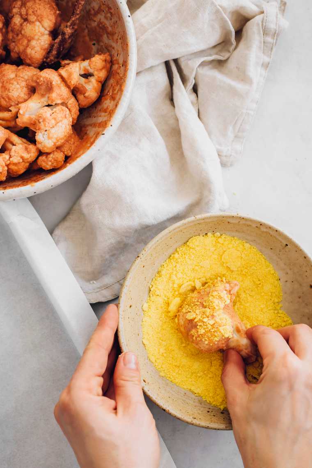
<question>How distant is the cauliflower floret located at 47,97 from the spot at 248,360? Tell me briefly.</question>
<answer>About 30.9 cm apart.</answer>
<question>How distant is the spot at 164,204 from the spot at 70,399? Tell me briefly.</question>
<answer>About 21.4 cm apart.</answer>
<question>What's the z-distance of the cauliflower floret located at 47,97 from the camera? Answer in a sentence.</question>
<answer>It's roughly 56.2 cm from the lens.</answer>
<question>Report the depth value at the spot at 164,204. Tell me briefly.</question>
<answer>About 64.0 cm.</answer>
<question>At what distance from the camera does the spot at 70,399 appear? Tell me briefly.</question>
<answer>Approximately 54.5 cm.</answer>
<question>depth of the spot at 307,121
Answer in a sentence.</question>
<answer>It's about 68.8 cm away.</answer>
